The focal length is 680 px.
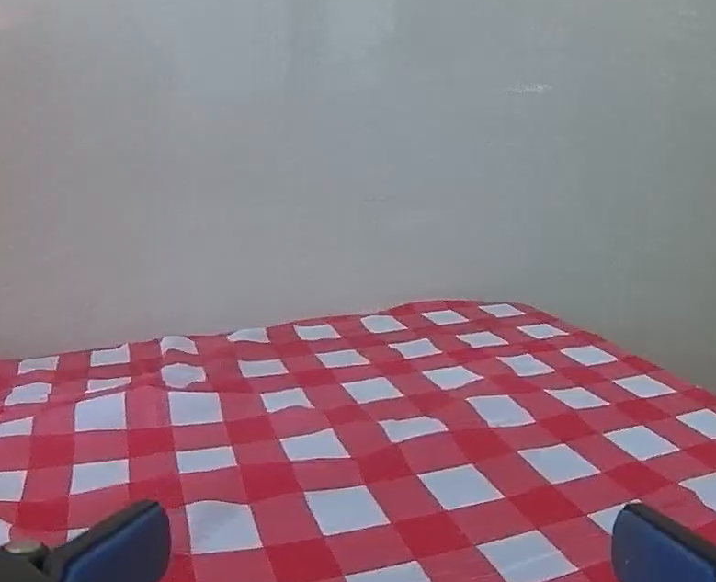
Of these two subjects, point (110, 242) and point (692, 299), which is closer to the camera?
point (110, 242)

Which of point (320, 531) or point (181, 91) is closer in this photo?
point (320, 531)

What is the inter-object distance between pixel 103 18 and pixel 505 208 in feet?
1.25

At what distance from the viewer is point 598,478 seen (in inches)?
12.06

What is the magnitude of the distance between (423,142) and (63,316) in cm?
32.9

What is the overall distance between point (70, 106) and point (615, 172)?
500mm

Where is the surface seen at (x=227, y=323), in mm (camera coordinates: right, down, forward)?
(-107, 25, 554)

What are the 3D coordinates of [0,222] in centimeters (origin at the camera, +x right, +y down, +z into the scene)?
(-27.7, -5.8, 47.9)

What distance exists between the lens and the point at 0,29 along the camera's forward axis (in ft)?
1.47

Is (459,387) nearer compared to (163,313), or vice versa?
(459,387)

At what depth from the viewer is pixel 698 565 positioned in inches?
3.53

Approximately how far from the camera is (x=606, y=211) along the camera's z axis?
647 mm

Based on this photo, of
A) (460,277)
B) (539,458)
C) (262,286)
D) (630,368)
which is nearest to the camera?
(539,458)

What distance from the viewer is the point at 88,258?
1.665 feet

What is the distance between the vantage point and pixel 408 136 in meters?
0.57

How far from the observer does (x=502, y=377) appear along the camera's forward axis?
0.43 m

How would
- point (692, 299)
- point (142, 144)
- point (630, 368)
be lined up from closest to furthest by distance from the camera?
point (630, 368)
point (142, 144)
point (692, 299)

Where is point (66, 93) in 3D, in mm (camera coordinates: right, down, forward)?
(-222, -153, 476)

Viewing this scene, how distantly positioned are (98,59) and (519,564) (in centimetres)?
45.1

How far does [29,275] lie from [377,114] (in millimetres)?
308

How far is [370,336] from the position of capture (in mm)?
523

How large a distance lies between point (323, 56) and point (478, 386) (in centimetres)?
29.2

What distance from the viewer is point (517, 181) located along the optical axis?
0.61 m
